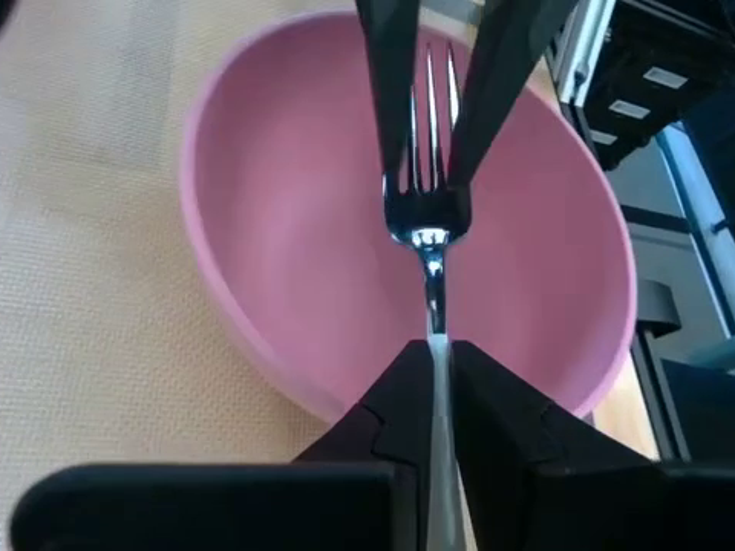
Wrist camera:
Operator: Could you check if the silver fork located at column 429, row 230 is closer to the camera than 10 in?
Robot: yes
Operator: Need depth of the pink bowl located at column 287, row 230 from the camera. Use inches. Digits only.
Robot: 8.2
Operator: Are the camera and the spot at pixel column 20, row 66 less than 20 in apart?
Robot: yes
Operator: I need the actual distance from the spot at pixel column 645, row 231 to the spot at pixel column 305, row 185, not the on-screen one. Use inches. Digits only.
Robot: 69.0
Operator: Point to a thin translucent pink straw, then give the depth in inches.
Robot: no thin translucent pink straw visible
